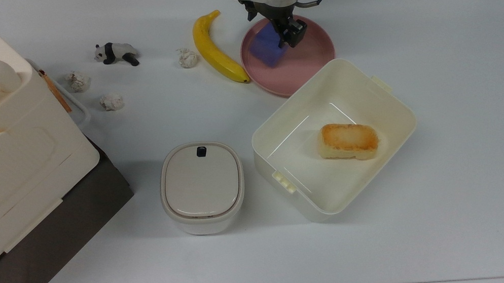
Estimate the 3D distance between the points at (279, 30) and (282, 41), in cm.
4.5
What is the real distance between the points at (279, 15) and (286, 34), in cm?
8.6
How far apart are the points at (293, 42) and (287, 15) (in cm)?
6.1
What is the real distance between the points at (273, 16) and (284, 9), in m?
0.03
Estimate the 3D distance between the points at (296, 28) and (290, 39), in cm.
3.3
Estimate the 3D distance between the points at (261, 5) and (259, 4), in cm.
0.3
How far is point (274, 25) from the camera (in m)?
0.82
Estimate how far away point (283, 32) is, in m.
0.83
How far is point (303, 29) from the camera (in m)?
0.80
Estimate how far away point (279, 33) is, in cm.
82.6
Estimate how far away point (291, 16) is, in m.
0.80
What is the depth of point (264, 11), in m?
0.76
